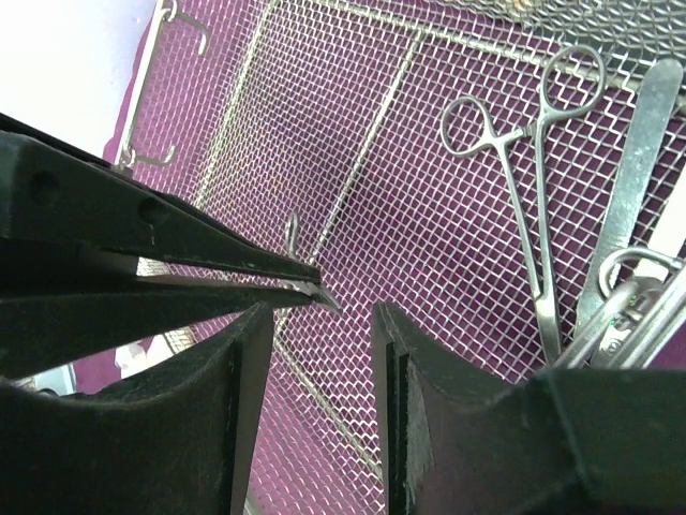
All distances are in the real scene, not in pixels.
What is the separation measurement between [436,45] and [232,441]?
20.6 centimetres

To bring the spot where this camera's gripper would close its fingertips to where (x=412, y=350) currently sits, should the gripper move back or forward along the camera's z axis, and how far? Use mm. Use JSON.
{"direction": "back", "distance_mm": 54}

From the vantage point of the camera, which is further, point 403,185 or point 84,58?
point 84,58

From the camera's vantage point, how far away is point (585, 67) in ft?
0.55

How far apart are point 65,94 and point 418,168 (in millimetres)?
511

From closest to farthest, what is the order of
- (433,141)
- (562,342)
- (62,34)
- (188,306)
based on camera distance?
(188,306), (562,342), (433,141), (62,34)

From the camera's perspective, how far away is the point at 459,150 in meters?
0.20

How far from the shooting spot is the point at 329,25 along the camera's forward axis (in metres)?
0.27

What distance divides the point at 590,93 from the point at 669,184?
46 mm

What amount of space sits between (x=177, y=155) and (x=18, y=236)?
30.1cm

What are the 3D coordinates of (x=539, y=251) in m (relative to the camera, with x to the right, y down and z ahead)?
(0.081, -0.004, 0.173)

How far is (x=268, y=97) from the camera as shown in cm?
31.4

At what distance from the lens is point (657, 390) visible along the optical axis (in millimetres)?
33

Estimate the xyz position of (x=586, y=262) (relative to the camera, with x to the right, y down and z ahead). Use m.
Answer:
(0.094, 0.000, 0.162)

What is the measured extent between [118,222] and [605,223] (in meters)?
0.17

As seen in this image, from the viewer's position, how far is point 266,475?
28.8cm

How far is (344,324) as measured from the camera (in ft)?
0.82

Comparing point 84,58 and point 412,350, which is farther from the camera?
point 84,58

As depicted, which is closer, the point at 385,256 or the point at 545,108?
the point at 545,108

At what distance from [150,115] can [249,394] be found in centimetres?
42.7

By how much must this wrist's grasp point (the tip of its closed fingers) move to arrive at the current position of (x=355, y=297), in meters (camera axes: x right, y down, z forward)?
(0.015, 0.004, 0.092)

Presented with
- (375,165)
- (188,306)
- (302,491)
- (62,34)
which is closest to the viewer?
(188,306)

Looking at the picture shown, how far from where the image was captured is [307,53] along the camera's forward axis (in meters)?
0.28

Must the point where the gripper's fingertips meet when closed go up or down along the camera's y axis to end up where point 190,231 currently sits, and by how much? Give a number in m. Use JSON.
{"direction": "up", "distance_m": 0.027}

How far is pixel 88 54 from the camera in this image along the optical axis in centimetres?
50.0

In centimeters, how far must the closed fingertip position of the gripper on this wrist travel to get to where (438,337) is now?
7.9

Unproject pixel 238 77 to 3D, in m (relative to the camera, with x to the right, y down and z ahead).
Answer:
(-0.086, -0.150, 0.342)
